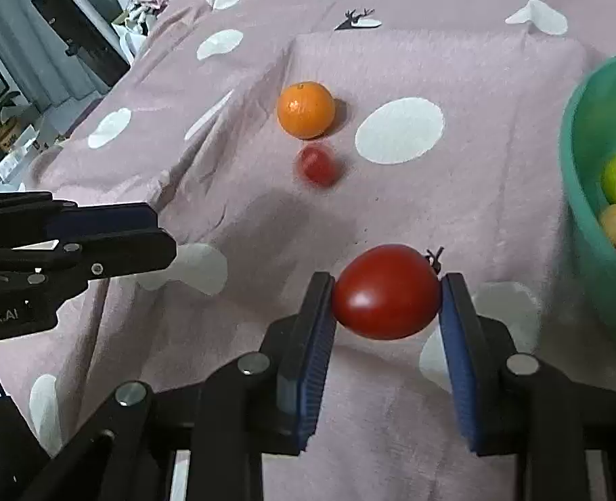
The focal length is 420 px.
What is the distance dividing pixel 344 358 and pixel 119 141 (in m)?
0.401

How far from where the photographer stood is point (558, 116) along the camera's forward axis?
20.8 centimetres

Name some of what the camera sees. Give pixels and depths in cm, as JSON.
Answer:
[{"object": "glossy red tomato", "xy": [386, 292], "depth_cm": 10.8}]

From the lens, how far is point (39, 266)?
5.18 inches

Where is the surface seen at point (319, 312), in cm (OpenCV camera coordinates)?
(0.3, 1.6, 10.6)

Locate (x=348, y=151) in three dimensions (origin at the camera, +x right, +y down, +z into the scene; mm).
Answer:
(30, -74, 304)

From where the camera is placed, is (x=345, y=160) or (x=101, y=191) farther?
(x=101, y=191)

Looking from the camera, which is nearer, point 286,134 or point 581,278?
point 581,278

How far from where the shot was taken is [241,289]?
0.874ft

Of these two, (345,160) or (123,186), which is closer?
(345,160)

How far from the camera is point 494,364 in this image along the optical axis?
7.9cm

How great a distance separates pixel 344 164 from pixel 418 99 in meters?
0.083

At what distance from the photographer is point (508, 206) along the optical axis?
0.204 metres

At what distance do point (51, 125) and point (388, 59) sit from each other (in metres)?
2.163

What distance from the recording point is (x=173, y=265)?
0.292m

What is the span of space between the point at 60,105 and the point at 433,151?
2.376 m

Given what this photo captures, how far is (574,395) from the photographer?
0.205ft

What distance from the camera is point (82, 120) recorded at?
1.669 m
